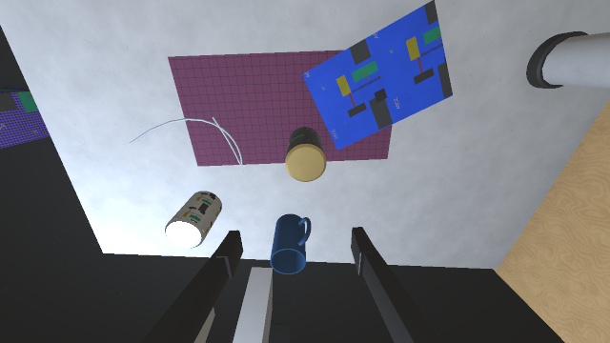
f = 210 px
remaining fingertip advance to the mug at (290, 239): 9.2 in
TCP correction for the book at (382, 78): 5.6 in to the right, 4.4 in up
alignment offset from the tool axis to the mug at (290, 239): 1.0 in to the left, 7.8 in down
